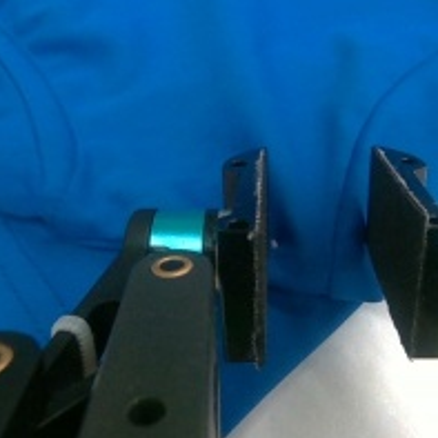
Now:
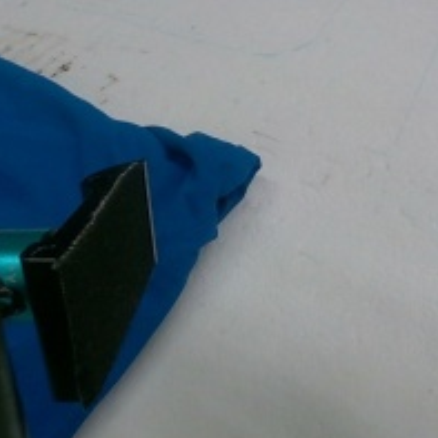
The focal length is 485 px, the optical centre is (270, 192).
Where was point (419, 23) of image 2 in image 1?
out of view
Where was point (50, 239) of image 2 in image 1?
on the gripper
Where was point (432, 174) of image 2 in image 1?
out of view
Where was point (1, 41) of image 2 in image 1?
out of view
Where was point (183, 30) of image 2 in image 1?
out of view
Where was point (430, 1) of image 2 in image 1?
out of view
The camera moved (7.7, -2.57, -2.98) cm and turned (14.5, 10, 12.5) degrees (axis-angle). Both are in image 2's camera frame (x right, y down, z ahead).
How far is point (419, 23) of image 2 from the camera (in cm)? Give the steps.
Same point in image 1: out of view, so can't triangulate
Estimated depth ≈ 32.0 cm
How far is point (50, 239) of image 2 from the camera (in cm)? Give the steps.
Same point in image 1: it moves with the camera, so can't triangulate
Estimated depth ≈ 7.4 cm
